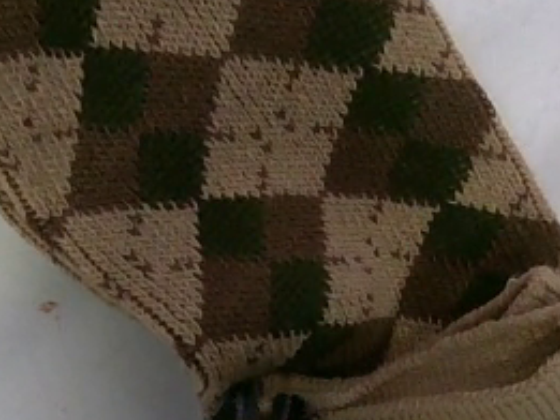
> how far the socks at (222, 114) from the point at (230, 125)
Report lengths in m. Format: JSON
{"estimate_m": 0.002}
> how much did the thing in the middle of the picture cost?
can't tell from the photo
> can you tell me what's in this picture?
a close-up of a knitted sock with beige, brown and dark green checks lying on a whitish surface, with dark gripper tips at the bottom edge.
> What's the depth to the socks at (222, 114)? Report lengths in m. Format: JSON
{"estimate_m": 0.142}
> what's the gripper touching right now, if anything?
looks like the knitted sock
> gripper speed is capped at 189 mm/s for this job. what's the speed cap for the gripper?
189 mm/s
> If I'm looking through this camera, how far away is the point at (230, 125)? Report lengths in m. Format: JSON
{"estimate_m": 0.143}
